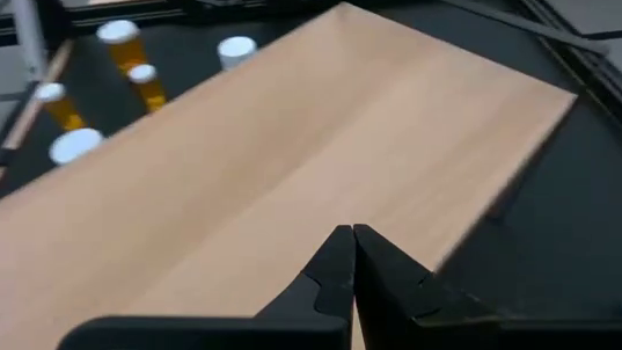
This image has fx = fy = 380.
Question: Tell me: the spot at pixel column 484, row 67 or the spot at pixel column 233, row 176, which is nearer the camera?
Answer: The spot at pixel column 233, row 176

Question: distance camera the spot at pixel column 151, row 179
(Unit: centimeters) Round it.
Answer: Approx. 21cm

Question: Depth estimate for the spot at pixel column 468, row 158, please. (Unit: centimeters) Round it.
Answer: Approx. 20cm

